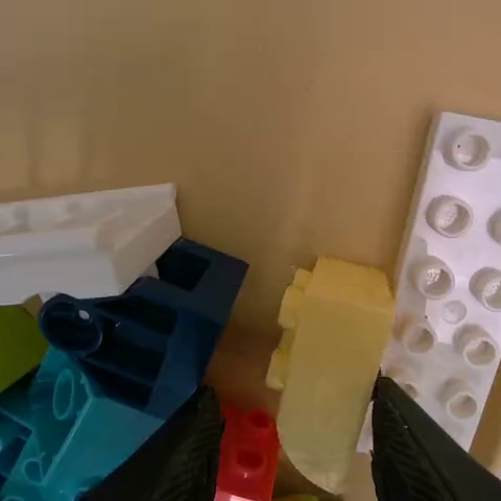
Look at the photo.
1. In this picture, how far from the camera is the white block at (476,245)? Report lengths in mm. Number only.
104
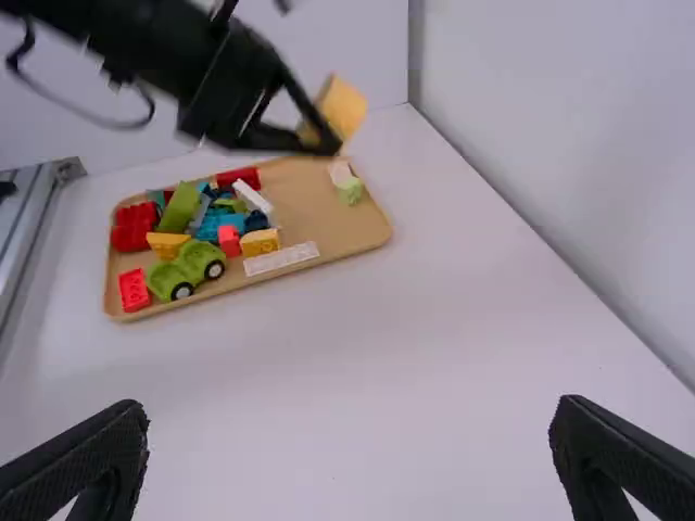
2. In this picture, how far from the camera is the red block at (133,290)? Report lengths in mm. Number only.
527
